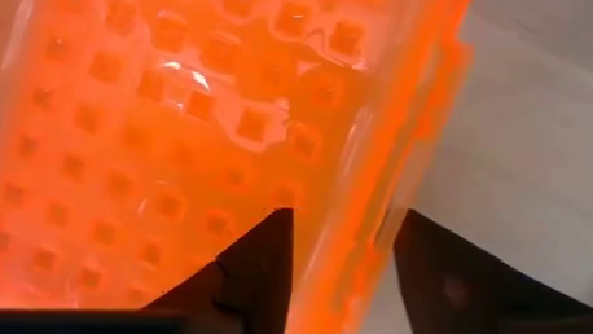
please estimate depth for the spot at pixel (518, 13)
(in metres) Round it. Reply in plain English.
From where the picture was taken, the spot at pixel (518, 13) is about 0.14 m away.

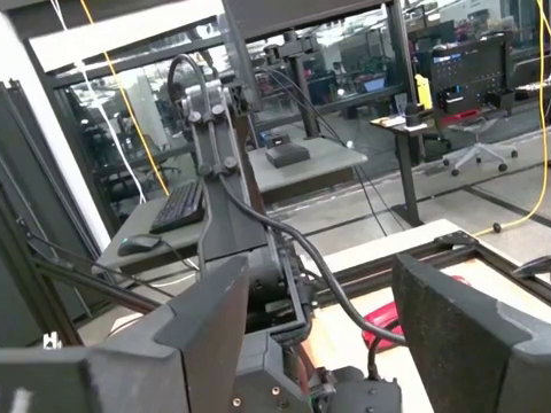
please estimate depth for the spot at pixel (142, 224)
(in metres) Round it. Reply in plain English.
From where the picture was taken, the spot at pixel (142, 224) is about 1.17 m away.

